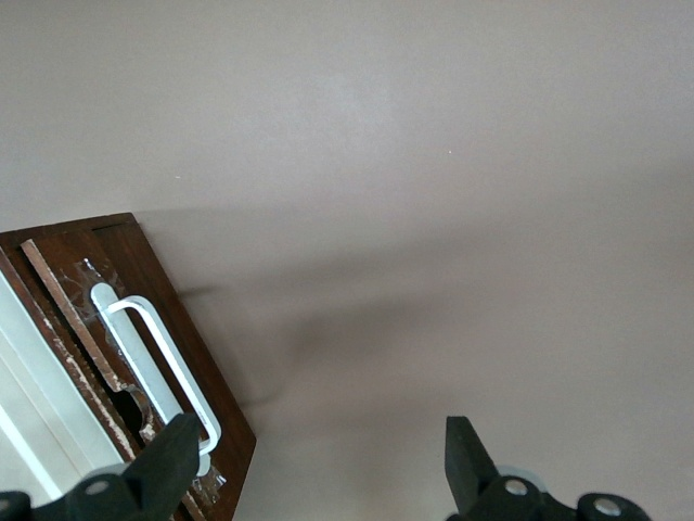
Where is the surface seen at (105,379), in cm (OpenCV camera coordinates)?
(-22.6, 10.4, 38.6)

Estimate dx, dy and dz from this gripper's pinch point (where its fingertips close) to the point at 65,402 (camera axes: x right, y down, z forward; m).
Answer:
(-0.235, 0.065, 0.199)

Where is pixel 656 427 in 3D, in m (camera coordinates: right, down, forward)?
(0.459, 0.241, 0.627)

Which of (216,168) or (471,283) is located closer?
(216,168)

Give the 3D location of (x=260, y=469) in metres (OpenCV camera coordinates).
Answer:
(-0.134, 0.304, 0.626)

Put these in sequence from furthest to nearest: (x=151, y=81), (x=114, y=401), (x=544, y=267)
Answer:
(x=544, y=267), (x=151, y=81), (x=114, y=401)

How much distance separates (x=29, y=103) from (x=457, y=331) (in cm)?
59.7

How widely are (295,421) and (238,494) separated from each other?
131 mm

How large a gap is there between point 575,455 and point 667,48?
1.846 feet

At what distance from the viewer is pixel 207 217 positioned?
1.735 ft

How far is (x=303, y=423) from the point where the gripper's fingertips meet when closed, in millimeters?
481

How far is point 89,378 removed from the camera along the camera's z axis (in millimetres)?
377

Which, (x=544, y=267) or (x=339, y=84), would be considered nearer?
(x=339, y=84)

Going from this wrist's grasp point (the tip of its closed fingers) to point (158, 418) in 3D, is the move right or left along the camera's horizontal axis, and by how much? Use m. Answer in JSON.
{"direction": "left", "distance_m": 0.177}

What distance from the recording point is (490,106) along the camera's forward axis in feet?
1.654

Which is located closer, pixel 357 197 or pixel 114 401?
pixel 114 401

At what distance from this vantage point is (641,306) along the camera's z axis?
57.7 cm

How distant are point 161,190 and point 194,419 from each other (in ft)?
1.409

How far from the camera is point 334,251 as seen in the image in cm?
54.3

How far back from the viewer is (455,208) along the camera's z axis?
1.754 feet

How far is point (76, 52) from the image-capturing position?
1.562 ft

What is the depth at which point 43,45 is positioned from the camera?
0.474 meters

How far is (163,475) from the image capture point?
0.119 meters

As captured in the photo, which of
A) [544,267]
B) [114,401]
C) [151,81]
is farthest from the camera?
[544,267]

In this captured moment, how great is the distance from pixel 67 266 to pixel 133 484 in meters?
0.337

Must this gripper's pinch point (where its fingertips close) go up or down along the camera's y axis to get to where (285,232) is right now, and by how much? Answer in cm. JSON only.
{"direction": "up", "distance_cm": 9.5}

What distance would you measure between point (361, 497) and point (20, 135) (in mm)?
671
